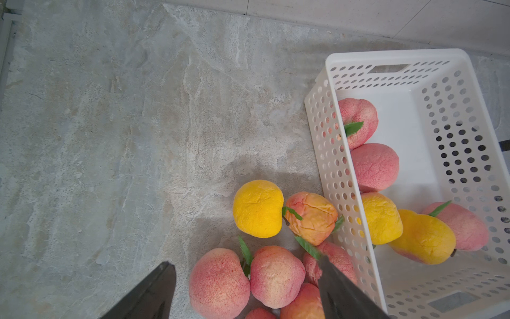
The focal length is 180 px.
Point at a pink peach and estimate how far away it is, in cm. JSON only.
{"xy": [218, 290], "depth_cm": 18.8}
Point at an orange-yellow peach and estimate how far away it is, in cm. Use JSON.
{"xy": [317, 212], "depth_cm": 23.2}
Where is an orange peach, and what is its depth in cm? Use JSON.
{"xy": [339, 256], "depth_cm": 22.8}
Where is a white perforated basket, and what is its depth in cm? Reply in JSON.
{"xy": [434, 126], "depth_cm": 32.0}
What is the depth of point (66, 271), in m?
0.22
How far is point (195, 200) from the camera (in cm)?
25.9
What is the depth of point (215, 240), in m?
0.25
